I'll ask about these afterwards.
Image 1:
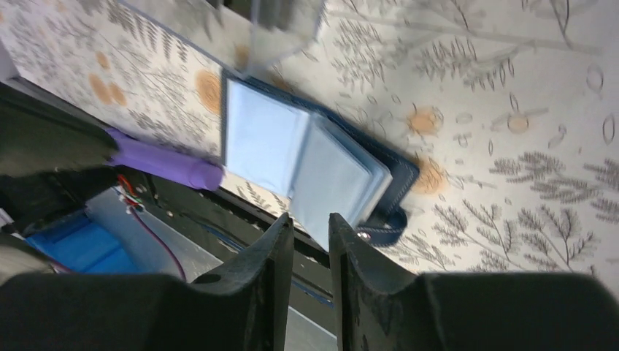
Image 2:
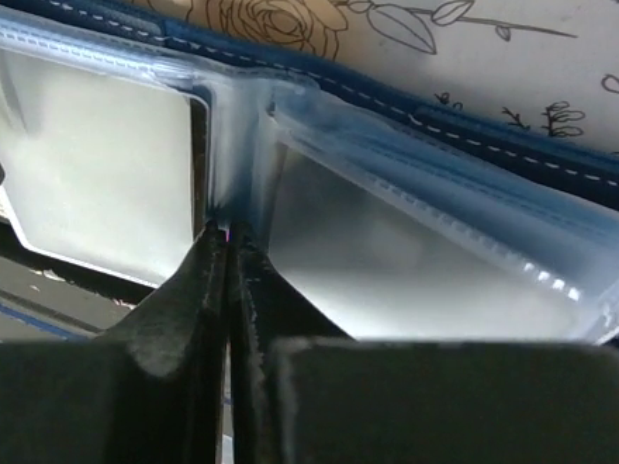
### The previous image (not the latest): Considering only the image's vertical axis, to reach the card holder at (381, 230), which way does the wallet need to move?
down

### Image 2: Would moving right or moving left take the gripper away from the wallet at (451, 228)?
left

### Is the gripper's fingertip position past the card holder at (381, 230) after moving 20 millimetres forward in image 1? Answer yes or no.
no

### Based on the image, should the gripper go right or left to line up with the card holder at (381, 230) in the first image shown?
right

